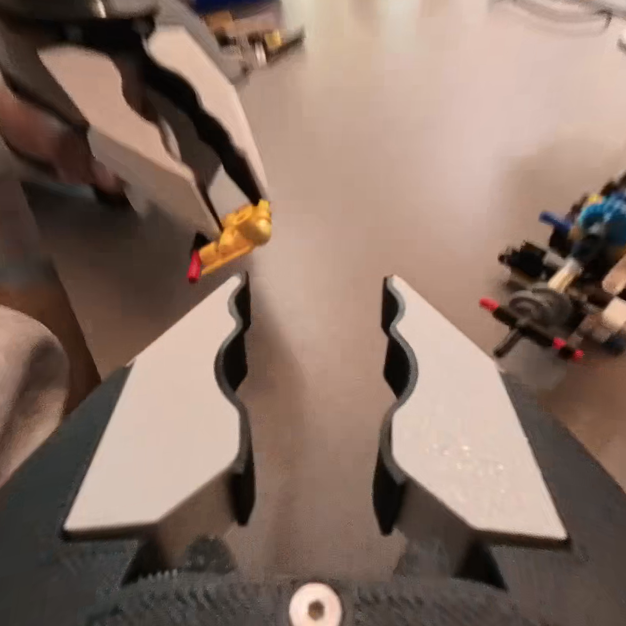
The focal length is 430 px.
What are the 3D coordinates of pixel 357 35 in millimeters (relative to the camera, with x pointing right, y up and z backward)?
(47, 289, -448)

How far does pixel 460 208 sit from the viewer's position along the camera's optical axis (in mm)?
273

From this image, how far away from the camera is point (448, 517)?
0.211 ft

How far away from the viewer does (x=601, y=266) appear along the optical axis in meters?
0.189

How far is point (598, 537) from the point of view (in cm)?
6.1

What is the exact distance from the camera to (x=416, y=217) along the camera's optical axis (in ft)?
0.887

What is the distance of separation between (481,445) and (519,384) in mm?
21

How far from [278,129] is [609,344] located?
0.896ft

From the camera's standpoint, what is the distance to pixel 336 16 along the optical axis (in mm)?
486

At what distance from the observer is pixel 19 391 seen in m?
0.183

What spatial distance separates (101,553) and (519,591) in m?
0.056

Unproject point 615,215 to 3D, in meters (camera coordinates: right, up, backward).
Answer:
(0.124, 0.040, -0.174)

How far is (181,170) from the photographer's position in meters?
0.172

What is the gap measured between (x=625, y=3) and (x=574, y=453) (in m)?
0.611

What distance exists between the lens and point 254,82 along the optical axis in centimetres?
39.7

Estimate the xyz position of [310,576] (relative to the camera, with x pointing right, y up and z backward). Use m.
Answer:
(0.000, -0.094, -0.154)
